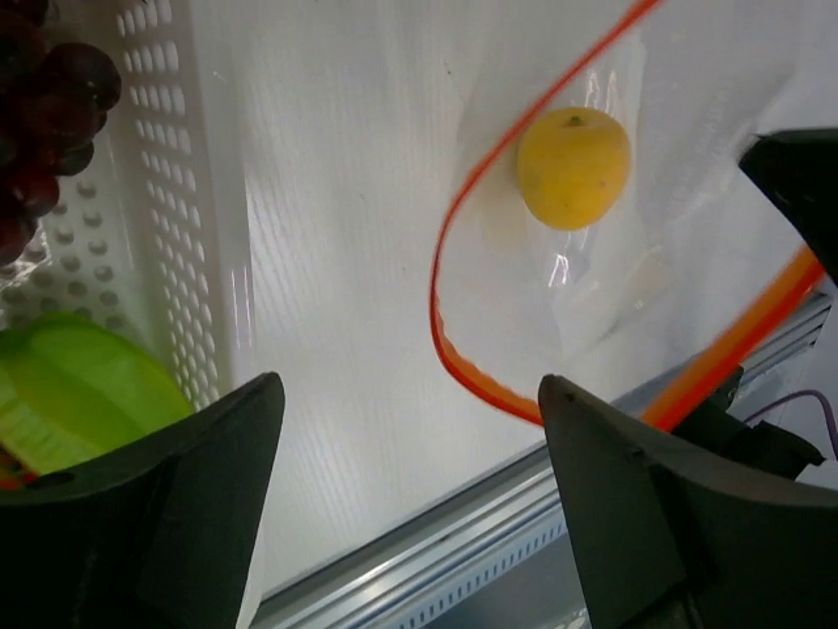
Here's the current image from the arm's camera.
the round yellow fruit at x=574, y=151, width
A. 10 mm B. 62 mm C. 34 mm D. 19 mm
B. 62 mm
